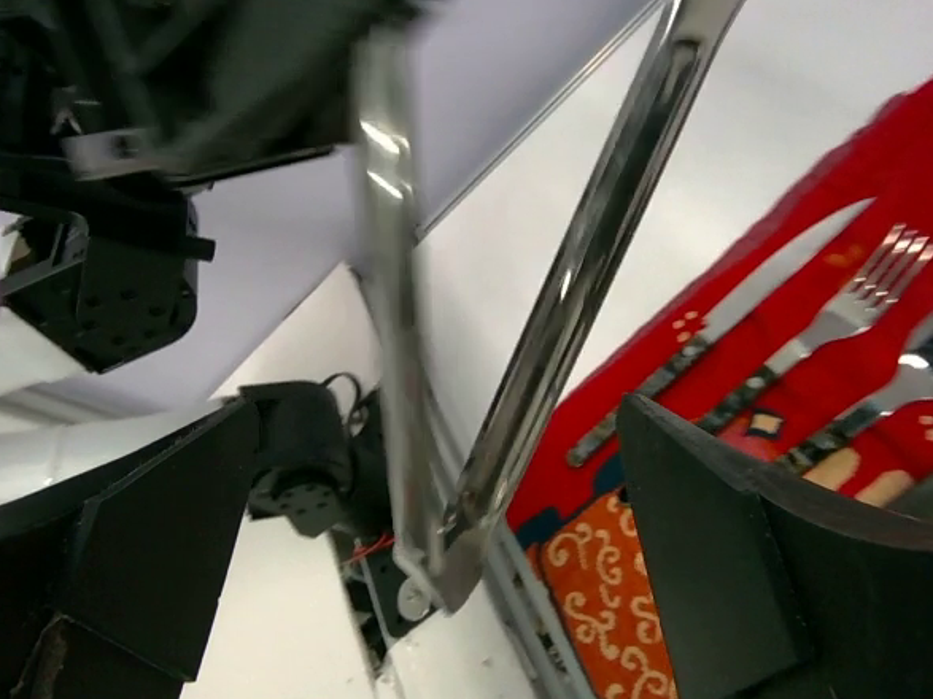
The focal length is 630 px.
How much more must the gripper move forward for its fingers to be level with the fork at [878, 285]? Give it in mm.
148 mm
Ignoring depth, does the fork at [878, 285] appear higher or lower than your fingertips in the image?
higher
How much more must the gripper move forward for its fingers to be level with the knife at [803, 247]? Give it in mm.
191 mm
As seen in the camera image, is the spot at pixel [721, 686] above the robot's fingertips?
no
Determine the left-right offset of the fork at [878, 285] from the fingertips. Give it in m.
0.228 m right
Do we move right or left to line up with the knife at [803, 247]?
right
